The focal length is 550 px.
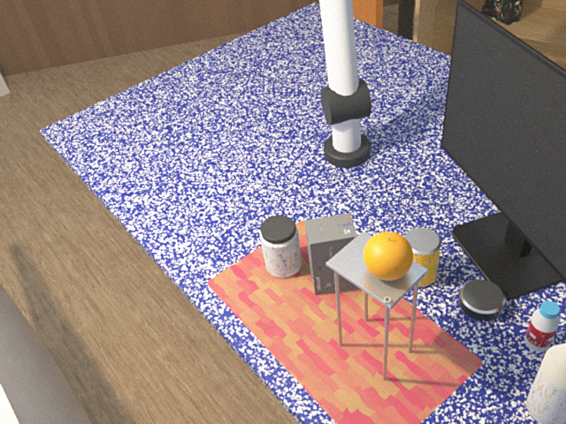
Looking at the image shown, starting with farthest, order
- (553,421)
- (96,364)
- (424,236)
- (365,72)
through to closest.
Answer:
(96,364), (365,72), (424,236), (553,421)

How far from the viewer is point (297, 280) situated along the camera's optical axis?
121.2 cm

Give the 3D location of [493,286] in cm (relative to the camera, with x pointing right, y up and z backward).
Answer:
(42.0, -14.9, -110.4)

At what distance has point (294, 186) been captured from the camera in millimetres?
1436

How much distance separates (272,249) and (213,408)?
105.0 cm

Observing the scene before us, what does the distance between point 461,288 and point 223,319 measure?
50.0 cm

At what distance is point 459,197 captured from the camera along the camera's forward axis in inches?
52.93

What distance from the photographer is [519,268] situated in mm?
1161

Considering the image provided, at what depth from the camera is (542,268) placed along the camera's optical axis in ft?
3.789

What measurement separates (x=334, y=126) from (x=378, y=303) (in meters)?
0.498

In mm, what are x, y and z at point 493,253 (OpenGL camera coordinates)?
(453, -91, -1196)

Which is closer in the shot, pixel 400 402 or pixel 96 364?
pixel 400 402

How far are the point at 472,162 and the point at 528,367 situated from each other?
453 mm

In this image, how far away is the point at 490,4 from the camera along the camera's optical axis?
2.303m

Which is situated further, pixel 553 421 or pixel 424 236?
pixel 424 236

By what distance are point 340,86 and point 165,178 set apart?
539 mm

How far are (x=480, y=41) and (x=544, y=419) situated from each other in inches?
27.22

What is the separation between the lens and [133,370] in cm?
211.6

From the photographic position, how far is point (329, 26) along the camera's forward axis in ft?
4.149

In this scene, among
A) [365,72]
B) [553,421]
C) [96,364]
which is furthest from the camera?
[96,364]

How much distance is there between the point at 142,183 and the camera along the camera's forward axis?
1.513 m

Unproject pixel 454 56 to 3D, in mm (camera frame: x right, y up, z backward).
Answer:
(363, 330, -1176)
